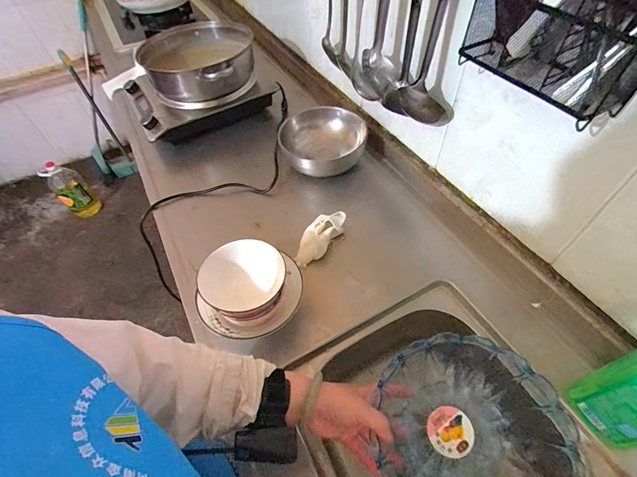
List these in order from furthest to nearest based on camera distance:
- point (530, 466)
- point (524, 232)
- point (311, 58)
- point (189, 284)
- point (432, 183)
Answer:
point (311, 58) > point (189, 284) > point (432, 183) > point (524, 232) > point (530, 466)

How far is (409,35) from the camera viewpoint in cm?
59.6

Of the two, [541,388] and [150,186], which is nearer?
[541,388]

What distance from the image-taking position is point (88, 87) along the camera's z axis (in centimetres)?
177.4

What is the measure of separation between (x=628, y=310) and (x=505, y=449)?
27.2 cm

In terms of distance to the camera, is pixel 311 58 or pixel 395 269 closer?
pixel 395 269

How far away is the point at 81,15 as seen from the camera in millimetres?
1556

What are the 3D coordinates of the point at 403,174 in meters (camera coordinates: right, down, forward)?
(0.199, -0.149, 0.786)

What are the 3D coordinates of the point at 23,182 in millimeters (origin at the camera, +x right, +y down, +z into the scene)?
(-1689, -321, 1921)

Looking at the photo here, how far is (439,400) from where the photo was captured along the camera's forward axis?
1.684ft

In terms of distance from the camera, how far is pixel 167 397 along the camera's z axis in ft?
1.144

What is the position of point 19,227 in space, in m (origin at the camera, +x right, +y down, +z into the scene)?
(-1.585, -0.056, 1.777)

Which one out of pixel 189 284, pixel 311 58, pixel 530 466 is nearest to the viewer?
pixel 530 466

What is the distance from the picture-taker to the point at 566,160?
483 mm

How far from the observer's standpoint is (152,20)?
142.0cm

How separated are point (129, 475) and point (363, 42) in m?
0.857

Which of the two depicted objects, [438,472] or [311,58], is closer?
[438,472]

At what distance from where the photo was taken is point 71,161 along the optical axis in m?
2.028

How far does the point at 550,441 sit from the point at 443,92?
0.573 m

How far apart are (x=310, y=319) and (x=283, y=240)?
0.702ft

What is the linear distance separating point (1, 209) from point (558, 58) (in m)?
2.448

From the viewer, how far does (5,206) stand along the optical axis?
1823 mm
